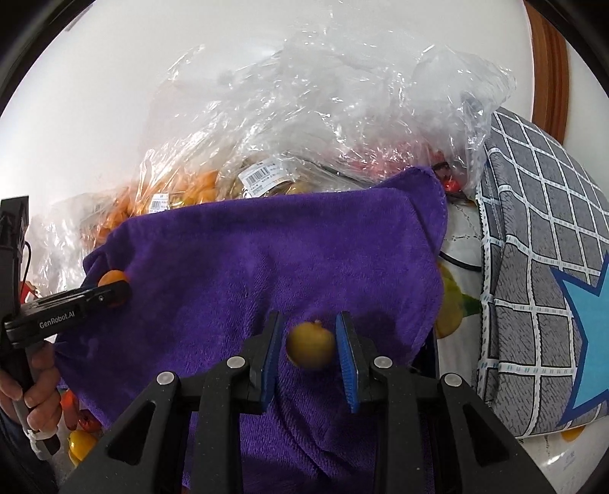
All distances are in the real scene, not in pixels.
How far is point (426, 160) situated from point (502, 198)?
0.237ft

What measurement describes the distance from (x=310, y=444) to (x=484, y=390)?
0.310 feet

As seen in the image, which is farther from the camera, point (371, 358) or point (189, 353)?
point (189, 353)

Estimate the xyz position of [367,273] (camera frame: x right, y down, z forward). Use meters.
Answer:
(0.041, 0.011, 0.160)

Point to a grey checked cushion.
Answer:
[540,236]

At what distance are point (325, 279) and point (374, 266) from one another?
1.41 inches

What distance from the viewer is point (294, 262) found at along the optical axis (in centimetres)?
18.0

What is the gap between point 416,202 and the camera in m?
0.161

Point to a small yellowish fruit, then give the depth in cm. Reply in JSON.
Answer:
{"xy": [310, 344], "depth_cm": 11.3}

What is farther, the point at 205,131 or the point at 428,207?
the point at 205,131

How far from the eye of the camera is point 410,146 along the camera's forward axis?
6.81 inches

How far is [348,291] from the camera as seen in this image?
15.4cm

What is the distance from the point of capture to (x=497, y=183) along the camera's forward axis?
12.9cm

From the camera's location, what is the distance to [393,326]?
12.5cm

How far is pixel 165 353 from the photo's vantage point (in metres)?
0.143

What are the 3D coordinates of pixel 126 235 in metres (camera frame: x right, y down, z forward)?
(-0.235, -0.030, 0.233)

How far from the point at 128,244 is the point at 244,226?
17.2 cm

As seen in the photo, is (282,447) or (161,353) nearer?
(282,447)

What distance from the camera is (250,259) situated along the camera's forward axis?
190 mm
